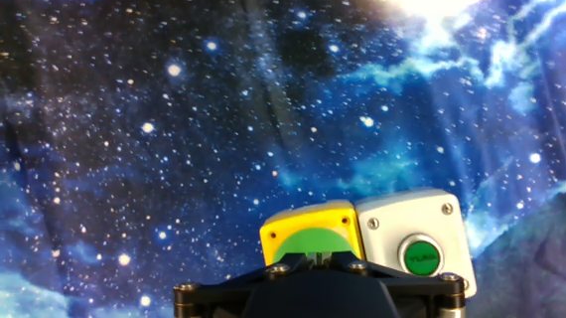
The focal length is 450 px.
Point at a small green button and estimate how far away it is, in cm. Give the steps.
Pixel: (422, 257)
Opposite edges: (404, 258), (440, 258)
Span in pixels = 440 - 404 = 36 px
Actual span: about 2.3 cm
Depth = focal length * actual span / span in pixels = 450 * 2.3 / 36 = 28.8 cm
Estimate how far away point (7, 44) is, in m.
0.384
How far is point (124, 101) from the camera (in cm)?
38.4
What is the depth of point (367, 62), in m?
0.383
